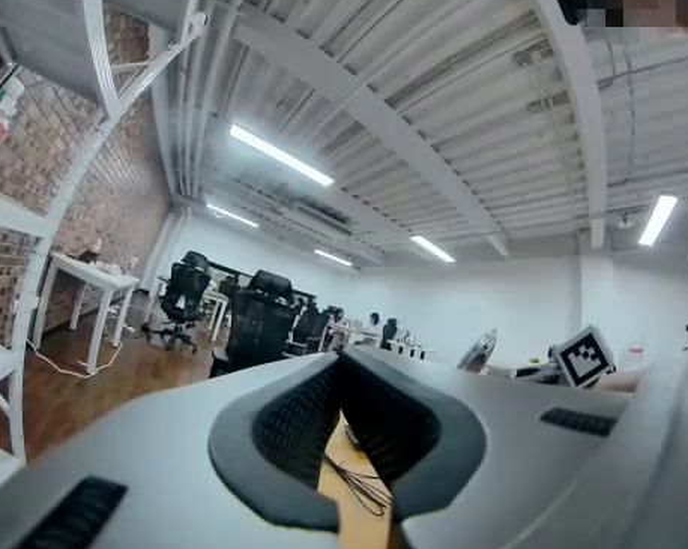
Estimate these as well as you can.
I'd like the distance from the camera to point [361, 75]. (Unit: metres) It's 1.42 m away.
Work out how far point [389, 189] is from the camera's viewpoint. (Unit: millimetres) The camera is 3027 mm from point [389, 189].
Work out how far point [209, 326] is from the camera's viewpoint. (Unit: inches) Close to 152 in.
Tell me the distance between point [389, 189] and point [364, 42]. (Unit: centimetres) Best guess: 201 cm.
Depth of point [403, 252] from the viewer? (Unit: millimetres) Point [403, 252] sits about 5001 mm away.
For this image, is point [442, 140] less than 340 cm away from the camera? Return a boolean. True
